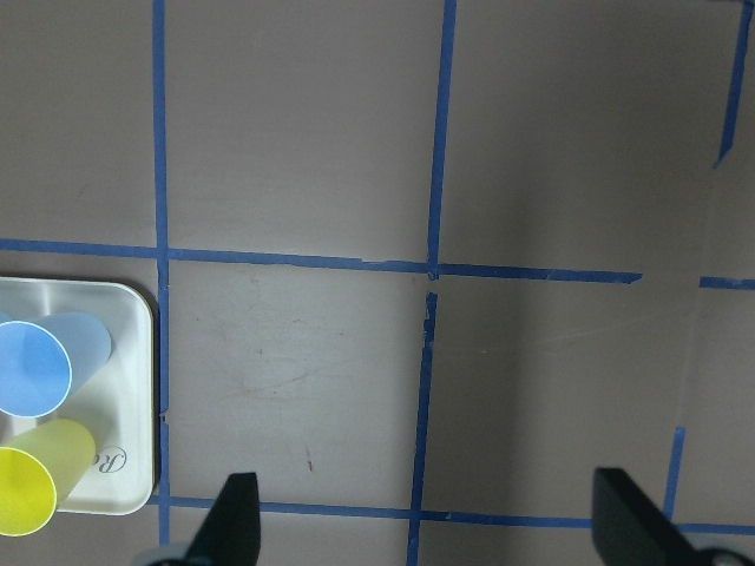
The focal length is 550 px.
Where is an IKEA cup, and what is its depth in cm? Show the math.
Position in the image: (45, 359)
Edge pixels: (56, 314), (56, 408)
Size in the image = 408 - 314 = 94 px
Actual size ≈ 7.4 cm
Depth = focal length * actual size / size in the image = 550 * 7.4 / 94 = 43.3 cm
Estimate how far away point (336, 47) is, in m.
0.443
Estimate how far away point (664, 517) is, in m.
0.115
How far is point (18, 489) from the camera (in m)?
0.462
